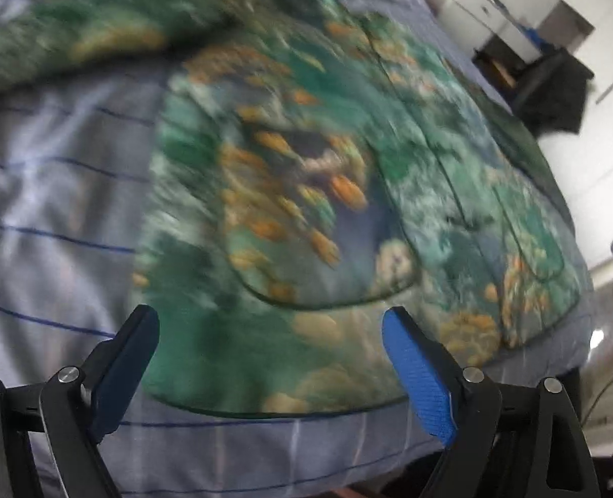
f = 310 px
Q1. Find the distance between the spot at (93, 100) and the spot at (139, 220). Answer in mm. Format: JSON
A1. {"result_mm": 128}

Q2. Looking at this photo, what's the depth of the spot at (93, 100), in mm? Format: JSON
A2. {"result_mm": 189}

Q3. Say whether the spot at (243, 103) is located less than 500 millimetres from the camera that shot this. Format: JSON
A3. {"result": true}

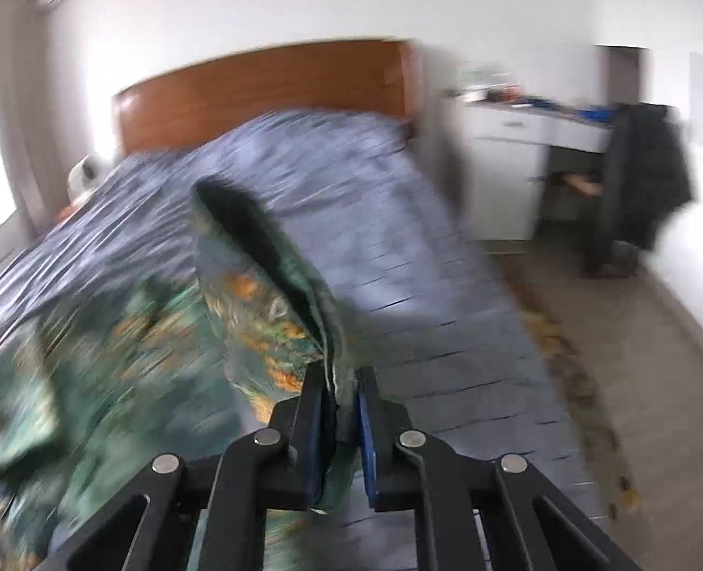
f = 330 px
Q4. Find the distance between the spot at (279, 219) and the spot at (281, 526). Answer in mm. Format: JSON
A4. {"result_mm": 739}

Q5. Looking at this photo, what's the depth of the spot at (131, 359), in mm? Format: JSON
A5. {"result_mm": 410}

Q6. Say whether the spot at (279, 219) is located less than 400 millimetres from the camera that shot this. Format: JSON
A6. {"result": false}

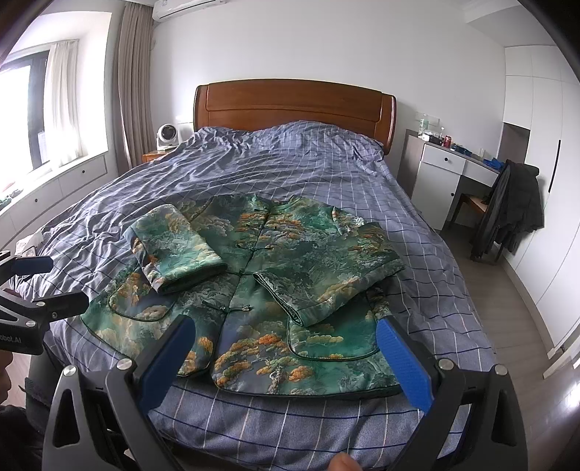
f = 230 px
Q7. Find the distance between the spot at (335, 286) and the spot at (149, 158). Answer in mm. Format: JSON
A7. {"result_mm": 2237}

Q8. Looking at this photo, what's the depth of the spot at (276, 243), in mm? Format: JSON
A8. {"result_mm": 523}

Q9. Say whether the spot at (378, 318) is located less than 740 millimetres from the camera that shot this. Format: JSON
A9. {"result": true}

